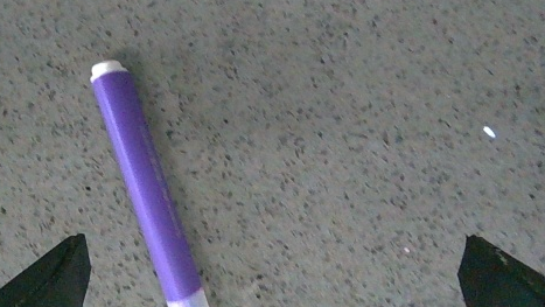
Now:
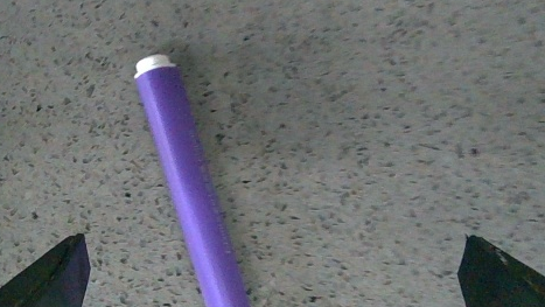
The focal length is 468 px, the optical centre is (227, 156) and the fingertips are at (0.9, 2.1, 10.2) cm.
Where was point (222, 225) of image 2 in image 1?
[173, 212]
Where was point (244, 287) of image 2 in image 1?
[196, 268]
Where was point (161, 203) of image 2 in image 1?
[119, 195]
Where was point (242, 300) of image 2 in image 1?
[192, 278]
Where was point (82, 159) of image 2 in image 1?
[45, 157]
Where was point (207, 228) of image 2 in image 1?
[159, 214]
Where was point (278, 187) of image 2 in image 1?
[224, 176]
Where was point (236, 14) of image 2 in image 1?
[181, 23]
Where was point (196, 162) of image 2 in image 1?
[147, 156]
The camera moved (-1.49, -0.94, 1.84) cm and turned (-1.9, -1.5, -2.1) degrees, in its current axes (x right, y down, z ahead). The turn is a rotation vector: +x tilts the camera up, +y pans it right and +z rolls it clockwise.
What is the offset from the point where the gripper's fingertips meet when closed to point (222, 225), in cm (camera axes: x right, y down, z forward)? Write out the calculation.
Same point in image 1: (173, 212)
Lens distortion: small
Without the rotation = (173, 212) rotated by (1.9, 1.5, 2.1) degrees = (184, 194)
Parallax in x = 184 − 222 = -38 px
Pixels from centre = 184 − 227 = -43 px
Depth = (focal length × move right − pixels from centre × move ahead) / parallax = (468 × (-1.49) − (-43) × 1.84) / (-38) = (-697.32 − (-79.12)) / (-38) = -618.2 / (-38) = 16.3 cm
Right of the camera = (x − centre x) × depth / focal length = (222 − 227) × 16.3 / 468 = -0.2 cm
Down from the camera = (y − centre y) × depth / focal length = (225 − 156) × 16.3 / 468 = 2.4 cm
From the fingertips = (right, down, depth) − fingertips = (-0.2, 2.4, 16.3) − (0.9, 2.1, 10.2) = (-1.1, 0.3, 6.1) cm
Between the fingers? no
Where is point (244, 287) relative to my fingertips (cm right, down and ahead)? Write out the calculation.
Same point in image 1: (196, 268)
Lens distortion: small
Without the rotation = (196, 268) rotated by (1.9, 1.5, 2.1) degrees = (205, 251)
Parallax in x = 205 − 244 = -39 px
Pixels from centre = 205 − 227 = -22 px
Depth = (focal length × move right − pixels from centre × move ahead) / parallax = (468 × (-1.49) − (-22) × 1.84) / (-39) = (-697.32 − (-40.48)) / (-39) = -656.84 / (-39) = 16.8 cm
Right of the camera = (x − centre x) × depth / focal length = (244 − 227) × 16.8 / 468 = 0.6 cm
Down from the camera = (y − centre y) × depth / focal length = (287 − 156) × 16.8 / 468 = 4.7 cm
From the fingertips = (right, down, depth) − fingertips = (0.6, 4.7, 16.8) − (0.9, 2.1, 10.2) = (-0.3, 2.6, 6.6) cm
Between the fingers? no
